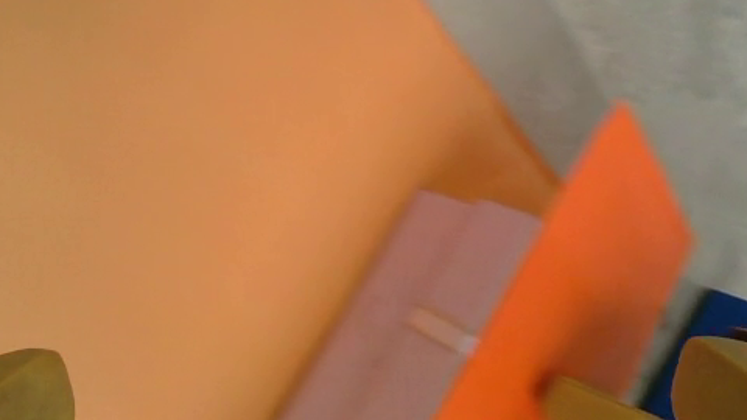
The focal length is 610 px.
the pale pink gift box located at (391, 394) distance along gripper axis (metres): 0.101
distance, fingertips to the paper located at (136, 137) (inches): 5.5
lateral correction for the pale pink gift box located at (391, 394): right
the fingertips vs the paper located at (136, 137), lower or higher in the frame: lower
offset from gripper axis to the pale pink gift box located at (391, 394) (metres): 0.010 right, then 0.118 down
